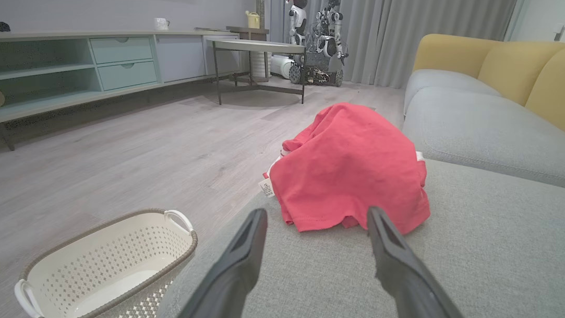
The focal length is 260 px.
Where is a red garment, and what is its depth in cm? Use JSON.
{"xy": [350, 169], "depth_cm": 28.8}
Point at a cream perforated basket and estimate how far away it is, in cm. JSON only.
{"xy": [91, 287], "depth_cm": 58.2}
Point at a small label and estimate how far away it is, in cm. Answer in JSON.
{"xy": [269, 186], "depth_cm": 36.3}
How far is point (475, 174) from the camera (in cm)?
45.8
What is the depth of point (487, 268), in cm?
26.0
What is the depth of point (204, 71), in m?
2.27
